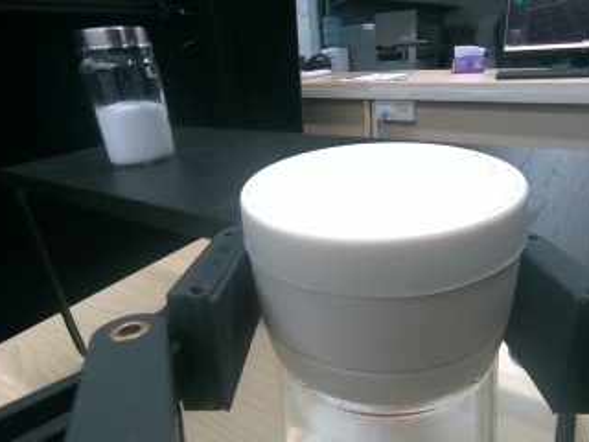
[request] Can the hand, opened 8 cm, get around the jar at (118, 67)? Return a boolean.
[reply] True
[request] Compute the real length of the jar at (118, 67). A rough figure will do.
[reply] Approximately 10 cm.
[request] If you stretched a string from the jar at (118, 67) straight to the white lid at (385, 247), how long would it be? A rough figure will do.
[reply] Approximately 31 cm.
